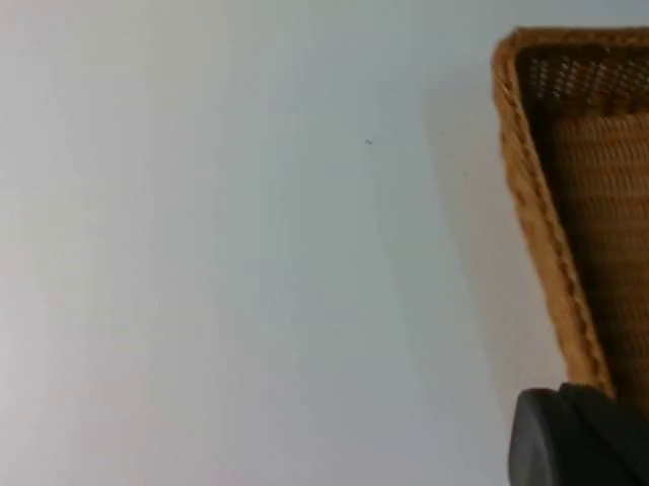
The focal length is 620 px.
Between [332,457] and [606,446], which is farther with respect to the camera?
[332,457]

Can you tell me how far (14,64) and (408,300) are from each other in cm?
31.2

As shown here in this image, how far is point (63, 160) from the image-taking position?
41.3 cm

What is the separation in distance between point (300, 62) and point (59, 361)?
10.43 inches

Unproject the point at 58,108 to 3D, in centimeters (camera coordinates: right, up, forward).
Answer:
(-18.2, 9.8, 42.3)

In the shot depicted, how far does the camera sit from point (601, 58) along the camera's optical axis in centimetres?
40.1

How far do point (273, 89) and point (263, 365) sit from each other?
0.654ft

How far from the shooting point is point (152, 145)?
0.424 metres

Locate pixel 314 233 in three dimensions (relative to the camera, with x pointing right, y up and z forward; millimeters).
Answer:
(-9, 14, 419)

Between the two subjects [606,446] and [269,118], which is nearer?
[606,446]

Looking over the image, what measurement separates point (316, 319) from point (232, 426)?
3.27 inches

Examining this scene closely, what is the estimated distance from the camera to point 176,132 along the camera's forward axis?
1.411ft

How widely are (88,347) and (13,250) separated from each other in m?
0.079

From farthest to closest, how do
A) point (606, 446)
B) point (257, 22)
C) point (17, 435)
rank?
1. point (257, 22)
2. point (17, 435)
3. point (606, 446)

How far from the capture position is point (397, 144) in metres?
0.449

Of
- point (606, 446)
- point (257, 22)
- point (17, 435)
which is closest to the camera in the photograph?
point (606, 446)

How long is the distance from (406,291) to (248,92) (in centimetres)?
18.1

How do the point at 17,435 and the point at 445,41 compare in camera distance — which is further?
the point at 445,41

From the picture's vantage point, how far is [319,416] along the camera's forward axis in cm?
37.9

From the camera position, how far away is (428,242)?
426 mm

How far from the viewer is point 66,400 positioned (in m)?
0.367

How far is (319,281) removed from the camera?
1.338ft

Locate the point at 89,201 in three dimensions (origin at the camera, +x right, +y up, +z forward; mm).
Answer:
(-155, 34, 406)
